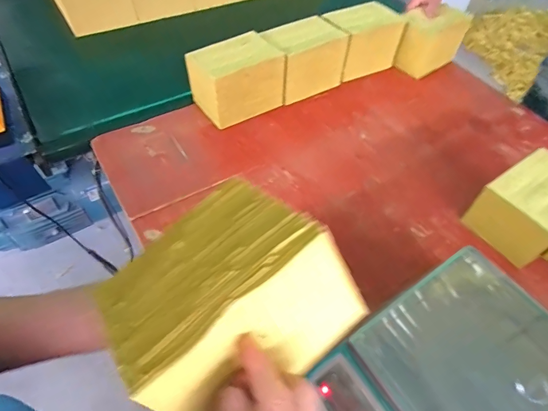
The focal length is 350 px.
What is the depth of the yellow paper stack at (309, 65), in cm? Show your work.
Edges: (318, 16), (285, 105)
Physical span ≈ 21.1 cm
Apparent span = √((318 − 285)² + (105 − 16)²) = 95 px
Distance = focal length × physical span ÷ apparent span = 350 × 21.1 ÷ 95 = 77.7 cm
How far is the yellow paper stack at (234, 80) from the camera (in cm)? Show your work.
Edges: (192, 95), (285, 62)
Physical span ≈ 20.6 cm
Apparent span = √((285 − 192)² + (95 − 62)²) = 99 px
Distance = focal length × physical span ÷ apparent span = 350 × 20.6 ÷ 99 = 72.8 cm
